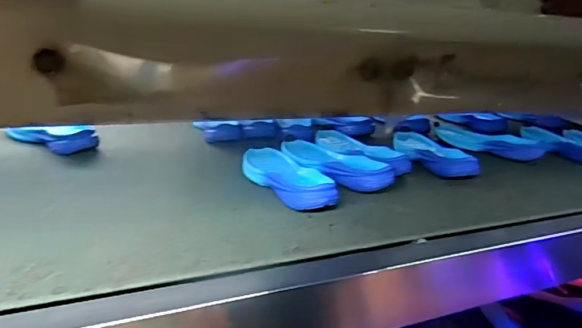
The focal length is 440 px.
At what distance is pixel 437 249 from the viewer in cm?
59.4

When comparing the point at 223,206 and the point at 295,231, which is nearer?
the point at 295,231

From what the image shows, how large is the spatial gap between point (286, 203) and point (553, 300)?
42.78 inches

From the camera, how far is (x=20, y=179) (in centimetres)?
71.5

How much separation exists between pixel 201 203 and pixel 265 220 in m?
0.11

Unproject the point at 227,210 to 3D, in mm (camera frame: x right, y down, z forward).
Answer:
(-93, 68, 646)

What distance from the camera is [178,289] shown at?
18.83 inches

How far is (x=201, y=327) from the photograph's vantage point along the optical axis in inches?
32.46

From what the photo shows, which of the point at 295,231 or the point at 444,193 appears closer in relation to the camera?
the point at 295,231

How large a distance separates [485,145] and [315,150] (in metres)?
0.46

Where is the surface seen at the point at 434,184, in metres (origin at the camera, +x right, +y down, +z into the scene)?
(0.282, 0.039, 0.868)

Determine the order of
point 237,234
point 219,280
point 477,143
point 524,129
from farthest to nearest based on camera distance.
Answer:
point 524,129
point 477,143
point 237,234
point 219,280

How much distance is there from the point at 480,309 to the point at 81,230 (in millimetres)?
975

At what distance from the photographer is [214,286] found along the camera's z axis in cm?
49.7

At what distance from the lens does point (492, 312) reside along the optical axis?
112.6 centimetres

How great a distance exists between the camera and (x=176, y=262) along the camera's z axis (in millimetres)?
510

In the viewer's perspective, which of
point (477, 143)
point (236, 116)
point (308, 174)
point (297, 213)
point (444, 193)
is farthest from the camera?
point (477, 143)

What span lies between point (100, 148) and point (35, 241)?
325 millimetres

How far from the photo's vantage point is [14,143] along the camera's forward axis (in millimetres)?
833

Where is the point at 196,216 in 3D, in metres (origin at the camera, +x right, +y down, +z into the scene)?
(-0.133, 0.074, 0.624)

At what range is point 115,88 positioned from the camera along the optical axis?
242mm

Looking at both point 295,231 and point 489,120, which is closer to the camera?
point 295,231

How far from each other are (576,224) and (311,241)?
0.43 metres
